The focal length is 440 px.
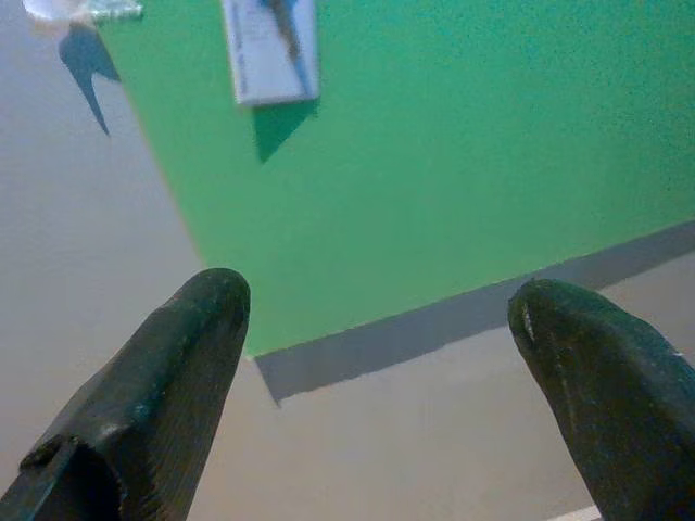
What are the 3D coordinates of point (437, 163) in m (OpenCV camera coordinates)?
(0.064, -0.071, 0.324)

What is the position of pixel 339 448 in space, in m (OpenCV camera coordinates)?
(-0.011, 0.207, 0.489)

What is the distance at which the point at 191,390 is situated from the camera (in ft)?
0.23

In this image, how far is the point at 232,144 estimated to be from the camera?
28.5 cm

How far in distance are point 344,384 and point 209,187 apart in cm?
24.0

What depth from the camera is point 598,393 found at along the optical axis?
0.236 ft

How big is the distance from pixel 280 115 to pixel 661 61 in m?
0.28

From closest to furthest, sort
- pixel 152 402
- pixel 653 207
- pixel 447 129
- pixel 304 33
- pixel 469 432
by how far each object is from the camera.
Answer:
pixel 152 402, pixel 304 33, pixel 447 129, pixel 653 207, pixel 469 432

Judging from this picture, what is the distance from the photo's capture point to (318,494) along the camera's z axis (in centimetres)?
52.6

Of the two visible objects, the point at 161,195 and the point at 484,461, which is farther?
the point at 484,461

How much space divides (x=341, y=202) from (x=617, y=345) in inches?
10.37

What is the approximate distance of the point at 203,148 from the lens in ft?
0.93

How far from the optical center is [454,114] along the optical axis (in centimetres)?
30.9

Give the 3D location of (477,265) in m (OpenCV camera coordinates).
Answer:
(0.109, 0.004, 0.381)

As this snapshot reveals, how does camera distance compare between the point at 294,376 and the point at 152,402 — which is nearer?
the point at 152,402

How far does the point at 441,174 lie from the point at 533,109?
0.08 meters

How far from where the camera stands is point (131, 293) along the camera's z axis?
0.34 meters

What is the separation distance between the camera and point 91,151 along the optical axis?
27.7 centimetres

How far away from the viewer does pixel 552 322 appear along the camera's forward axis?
8.5cm

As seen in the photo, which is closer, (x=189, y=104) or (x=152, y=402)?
(x=152, y=402)

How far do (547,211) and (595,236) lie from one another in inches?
2.62

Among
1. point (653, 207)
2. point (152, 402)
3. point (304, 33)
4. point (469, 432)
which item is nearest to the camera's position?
point (152, 402)

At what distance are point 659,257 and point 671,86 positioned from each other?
0.18 metres
